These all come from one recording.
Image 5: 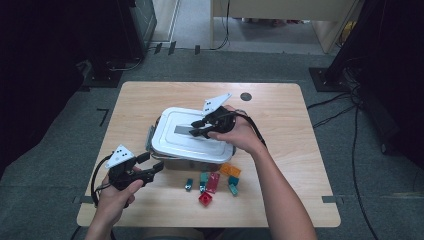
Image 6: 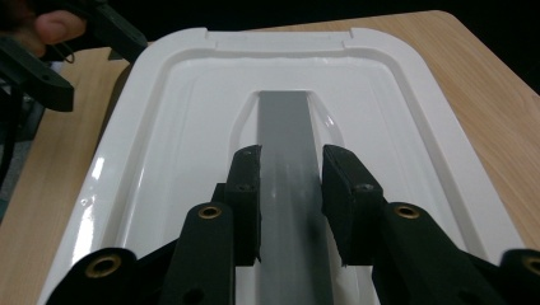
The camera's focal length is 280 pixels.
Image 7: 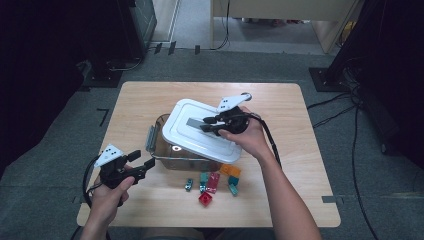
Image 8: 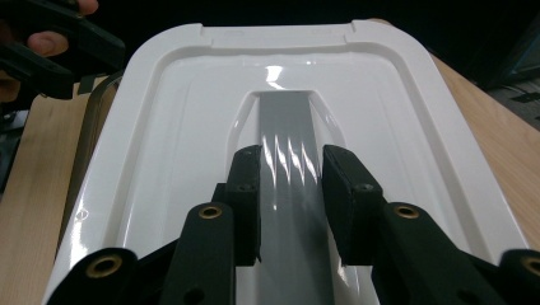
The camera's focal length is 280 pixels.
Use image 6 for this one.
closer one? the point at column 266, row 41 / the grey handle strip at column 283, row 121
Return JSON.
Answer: {"estimate": "grey handle strip at column 283, row 121"}
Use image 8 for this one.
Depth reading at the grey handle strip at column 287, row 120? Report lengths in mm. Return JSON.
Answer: {"estimate_mm": 128}
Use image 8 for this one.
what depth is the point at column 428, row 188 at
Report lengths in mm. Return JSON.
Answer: {"estimate_mm": 119}
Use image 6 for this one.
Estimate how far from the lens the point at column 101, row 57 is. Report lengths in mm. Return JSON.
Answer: {"estimate_mm": 390}
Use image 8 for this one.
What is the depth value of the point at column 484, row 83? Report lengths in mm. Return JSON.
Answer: {"estimate_mm": 1218}
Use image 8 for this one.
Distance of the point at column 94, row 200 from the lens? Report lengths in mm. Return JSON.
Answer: {"estimate_mm": 95}
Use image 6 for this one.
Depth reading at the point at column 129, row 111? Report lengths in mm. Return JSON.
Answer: {"estimate_mm": 129}
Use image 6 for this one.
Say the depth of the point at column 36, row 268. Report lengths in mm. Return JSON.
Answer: {"estimate_mm": 230}
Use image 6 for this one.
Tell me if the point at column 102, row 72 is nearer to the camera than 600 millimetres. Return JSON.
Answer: {"estimate": true}
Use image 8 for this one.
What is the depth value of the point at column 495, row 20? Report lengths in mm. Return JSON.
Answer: {"estimate_mm": 1055}
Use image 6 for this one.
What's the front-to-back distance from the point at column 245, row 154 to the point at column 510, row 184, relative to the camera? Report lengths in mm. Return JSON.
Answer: {"estimate_mm": 176}
